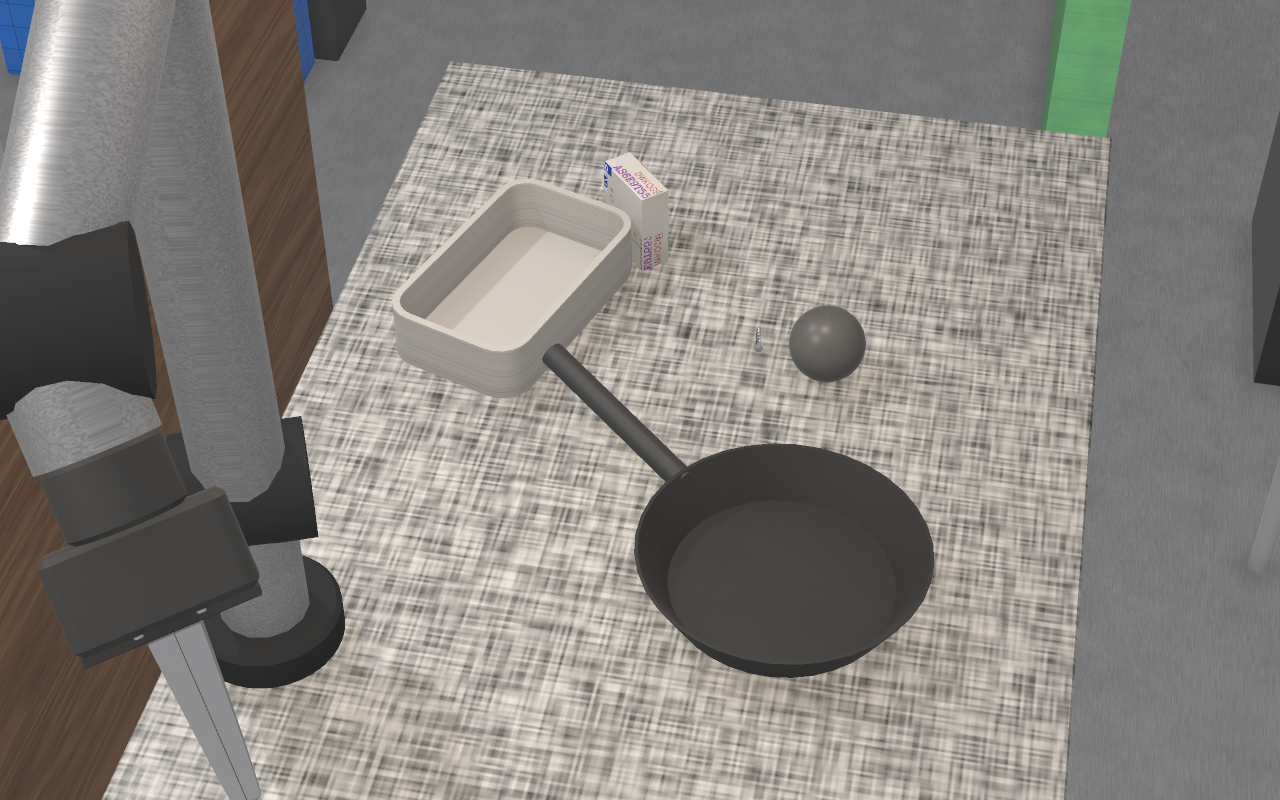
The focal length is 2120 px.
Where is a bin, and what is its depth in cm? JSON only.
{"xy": [512, 287], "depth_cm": 199.3}
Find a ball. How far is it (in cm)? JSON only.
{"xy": [827, 343], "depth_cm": 185.3}
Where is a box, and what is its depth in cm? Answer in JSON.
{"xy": [640, 207], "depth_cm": 196.4}
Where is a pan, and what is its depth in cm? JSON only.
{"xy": [770, 546], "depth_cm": 175.0}
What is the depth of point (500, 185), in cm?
211.2
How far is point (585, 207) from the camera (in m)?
2.01
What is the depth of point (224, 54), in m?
2.10
